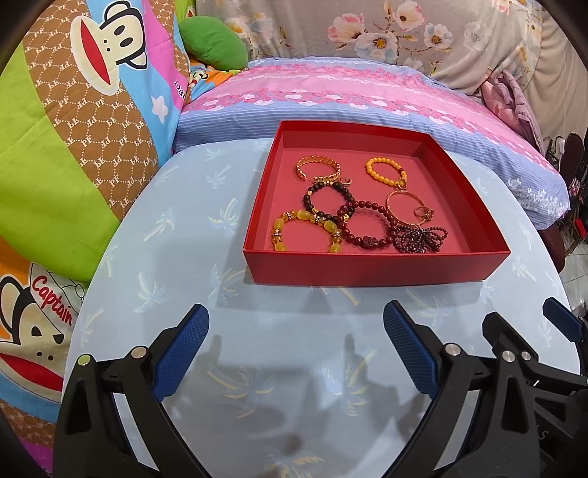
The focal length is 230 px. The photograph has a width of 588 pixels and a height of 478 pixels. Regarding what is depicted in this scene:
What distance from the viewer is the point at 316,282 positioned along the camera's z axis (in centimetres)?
18.3

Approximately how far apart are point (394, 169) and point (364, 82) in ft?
1.59

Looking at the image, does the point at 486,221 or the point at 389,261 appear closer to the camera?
the point at 389,261

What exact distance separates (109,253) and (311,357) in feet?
0.87

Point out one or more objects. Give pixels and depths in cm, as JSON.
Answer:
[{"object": "red tray", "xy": [375, 270], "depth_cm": 16.2}]

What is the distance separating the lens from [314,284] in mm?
184

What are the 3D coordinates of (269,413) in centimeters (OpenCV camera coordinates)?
(-1.7, 12.3, 12.4)

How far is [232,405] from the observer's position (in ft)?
0.42

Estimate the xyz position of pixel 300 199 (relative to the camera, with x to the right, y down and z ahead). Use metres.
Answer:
(0.007, -0.045, 0.258)

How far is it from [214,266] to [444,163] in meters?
0.32

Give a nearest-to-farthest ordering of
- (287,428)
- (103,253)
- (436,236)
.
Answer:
(287,428) < (436,236) < (103,253)

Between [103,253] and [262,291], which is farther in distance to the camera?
[103,253]

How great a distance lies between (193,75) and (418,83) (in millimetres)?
875

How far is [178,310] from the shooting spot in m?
0.18

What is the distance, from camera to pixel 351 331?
0.16 metres

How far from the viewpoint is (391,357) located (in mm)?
146

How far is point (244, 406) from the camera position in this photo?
12.7 centimetres

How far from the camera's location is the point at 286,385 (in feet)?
0.45
